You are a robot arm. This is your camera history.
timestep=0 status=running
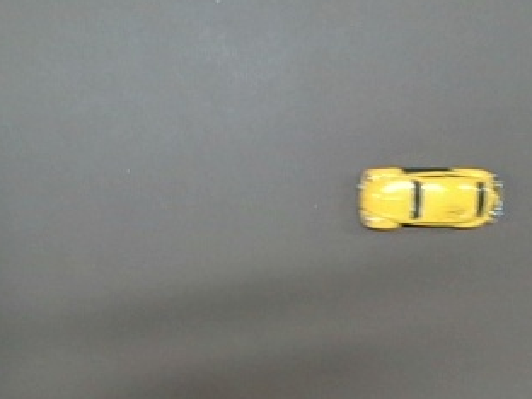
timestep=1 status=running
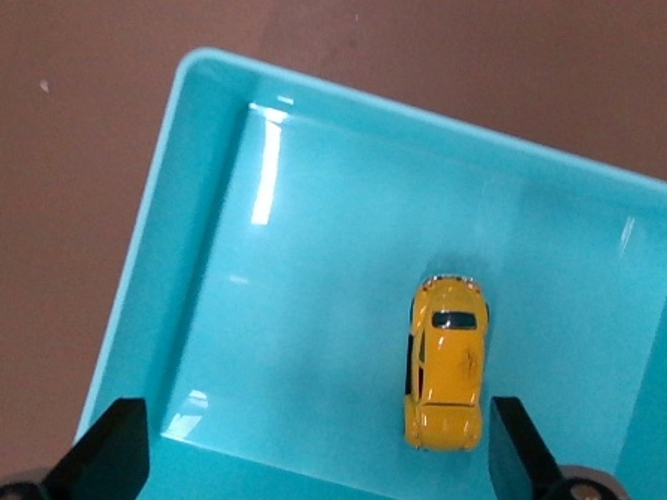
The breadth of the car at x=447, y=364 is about 1.7 inches.
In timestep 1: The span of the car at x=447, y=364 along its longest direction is 3.9 inches.
